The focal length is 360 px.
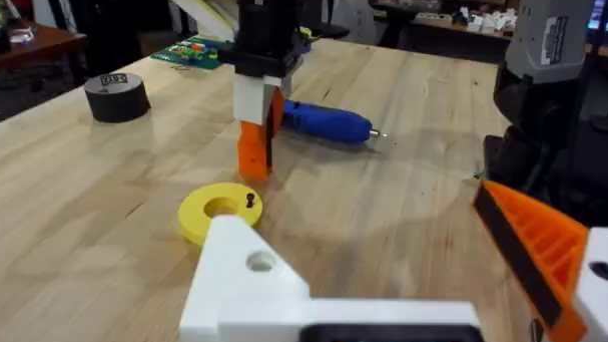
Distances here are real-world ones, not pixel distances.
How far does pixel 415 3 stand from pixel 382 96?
49.65 inches

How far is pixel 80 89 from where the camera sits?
65.9 cm

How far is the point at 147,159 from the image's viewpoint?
0.489m

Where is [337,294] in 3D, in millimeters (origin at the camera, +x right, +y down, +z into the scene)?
(30, 112, 331)

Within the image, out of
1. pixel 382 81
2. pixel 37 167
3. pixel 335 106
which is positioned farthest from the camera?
pixel 382 81

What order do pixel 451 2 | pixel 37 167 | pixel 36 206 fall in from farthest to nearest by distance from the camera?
pixel 451 2 → pixel 37 167 → pixel 36 206

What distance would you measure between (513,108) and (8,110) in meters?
2.853

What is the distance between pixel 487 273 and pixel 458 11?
1617mm

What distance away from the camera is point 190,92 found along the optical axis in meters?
0.666

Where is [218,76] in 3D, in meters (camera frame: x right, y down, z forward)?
(-0.170, -0.188, 0.732)

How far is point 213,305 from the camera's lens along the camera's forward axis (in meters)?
0.091

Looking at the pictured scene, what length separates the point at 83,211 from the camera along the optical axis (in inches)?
15.95

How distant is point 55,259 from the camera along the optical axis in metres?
0.349

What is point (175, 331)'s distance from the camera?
297 mm

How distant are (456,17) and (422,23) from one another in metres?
0.145

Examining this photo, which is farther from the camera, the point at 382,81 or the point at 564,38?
the point at 382,81

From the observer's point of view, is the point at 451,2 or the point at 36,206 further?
the point at 451,2

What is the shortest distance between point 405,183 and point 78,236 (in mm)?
378

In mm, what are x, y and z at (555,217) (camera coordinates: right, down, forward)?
(89, 16, 128)

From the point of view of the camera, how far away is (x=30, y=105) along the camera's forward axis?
7.803ft

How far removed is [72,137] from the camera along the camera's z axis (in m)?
0.526

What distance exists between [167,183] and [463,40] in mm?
1614

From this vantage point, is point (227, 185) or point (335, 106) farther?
point (335, 106)
